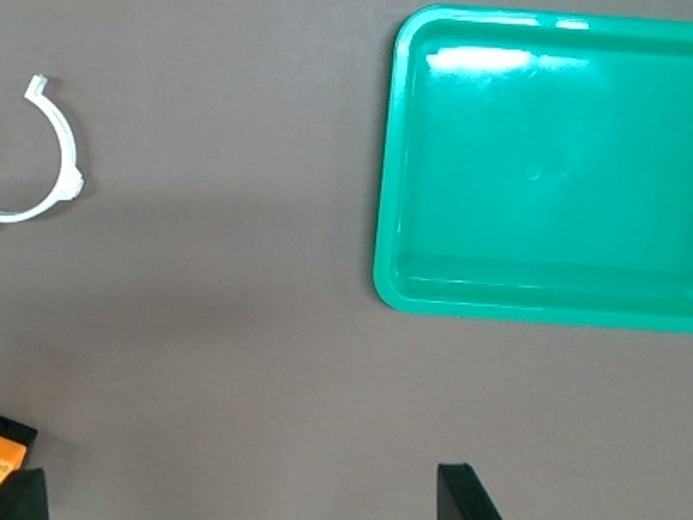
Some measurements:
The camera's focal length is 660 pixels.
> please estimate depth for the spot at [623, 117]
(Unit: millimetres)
Roughly 600 millimetres.
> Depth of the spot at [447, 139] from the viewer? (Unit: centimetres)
Roughly 59 centimetres.
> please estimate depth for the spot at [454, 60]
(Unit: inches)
Roughly 23 inches.
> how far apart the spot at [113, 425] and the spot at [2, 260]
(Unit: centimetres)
Roughly 19 centimetres.
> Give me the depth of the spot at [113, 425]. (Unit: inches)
Roughly 25 inches.
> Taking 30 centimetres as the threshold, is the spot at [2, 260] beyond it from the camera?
Yes.
